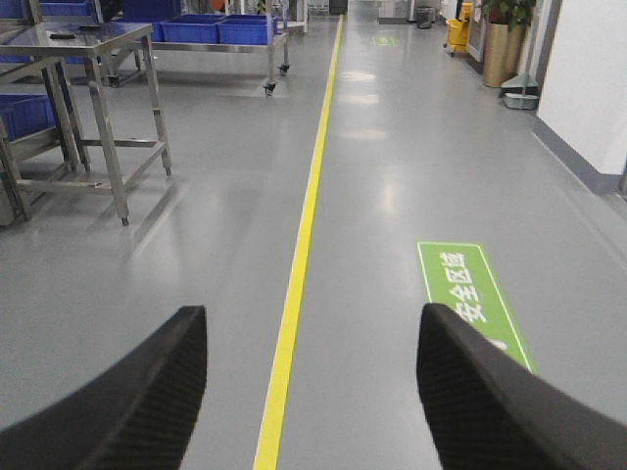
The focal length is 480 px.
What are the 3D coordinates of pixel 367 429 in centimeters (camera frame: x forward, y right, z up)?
(130.0, 14.5, -56.3)

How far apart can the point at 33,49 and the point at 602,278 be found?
2381mm

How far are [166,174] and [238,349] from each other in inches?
58.41

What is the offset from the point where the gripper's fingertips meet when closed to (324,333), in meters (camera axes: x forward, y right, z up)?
(1.501, 0.038, -0.354)

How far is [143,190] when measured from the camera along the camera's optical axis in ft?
8.41

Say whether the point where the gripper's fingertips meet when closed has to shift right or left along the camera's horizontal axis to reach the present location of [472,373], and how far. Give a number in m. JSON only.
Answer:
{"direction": "right", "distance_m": 0.029}

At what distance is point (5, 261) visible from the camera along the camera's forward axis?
6.480ft

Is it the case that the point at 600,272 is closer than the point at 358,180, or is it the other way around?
the point at 600,272

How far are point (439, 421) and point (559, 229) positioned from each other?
7.937ft

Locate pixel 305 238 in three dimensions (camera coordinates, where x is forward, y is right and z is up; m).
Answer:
(2.156, -0.037, -0.087)

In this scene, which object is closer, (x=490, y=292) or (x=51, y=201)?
(x=490, y=292)

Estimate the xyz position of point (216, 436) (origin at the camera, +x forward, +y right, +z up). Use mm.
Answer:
(1277, -255, -571)

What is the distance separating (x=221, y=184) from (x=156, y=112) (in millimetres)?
507

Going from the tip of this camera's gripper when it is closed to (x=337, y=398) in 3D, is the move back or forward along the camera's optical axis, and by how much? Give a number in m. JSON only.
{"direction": "forward", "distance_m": 1.268}

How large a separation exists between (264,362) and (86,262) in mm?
936

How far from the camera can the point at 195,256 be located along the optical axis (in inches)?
79.67

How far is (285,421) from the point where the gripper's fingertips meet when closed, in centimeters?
130.8

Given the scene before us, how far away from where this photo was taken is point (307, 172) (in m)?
2.78

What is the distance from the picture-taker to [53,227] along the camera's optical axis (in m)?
2.22

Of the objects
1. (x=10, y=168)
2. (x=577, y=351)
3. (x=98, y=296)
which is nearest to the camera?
(x=577, y=351)

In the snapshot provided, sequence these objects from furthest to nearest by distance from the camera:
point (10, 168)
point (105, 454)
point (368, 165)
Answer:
point (368, 165) → point (10, 168) → point (105, 454)

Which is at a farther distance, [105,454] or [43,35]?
[43,35]

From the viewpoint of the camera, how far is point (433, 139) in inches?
129.67

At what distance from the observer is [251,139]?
325.5cm

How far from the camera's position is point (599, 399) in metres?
1.40

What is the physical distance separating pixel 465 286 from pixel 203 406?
1.06 m

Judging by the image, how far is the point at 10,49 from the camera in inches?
73.84
